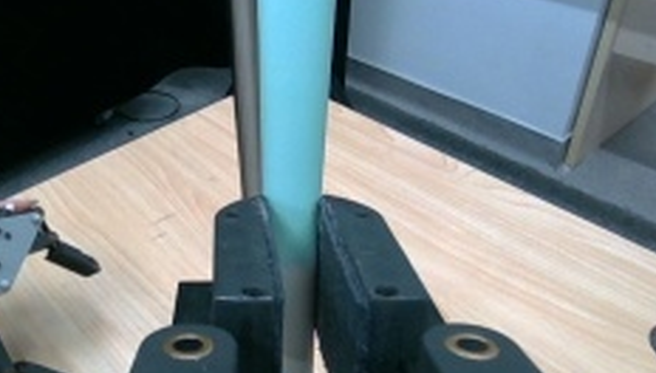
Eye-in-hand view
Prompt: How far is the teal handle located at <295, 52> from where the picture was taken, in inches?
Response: About 3.4 in.

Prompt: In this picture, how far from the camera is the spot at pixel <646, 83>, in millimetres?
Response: About 1809 mm.

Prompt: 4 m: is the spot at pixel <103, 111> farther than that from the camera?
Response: No.

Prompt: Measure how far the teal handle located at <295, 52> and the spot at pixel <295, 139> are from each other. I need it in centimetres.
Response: About 1.4 cm.

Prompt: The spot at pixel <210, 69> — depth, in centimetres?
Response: About 207.6 cm.

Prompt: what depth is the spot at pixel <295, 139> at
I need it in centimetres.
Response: About 9.4 cm.

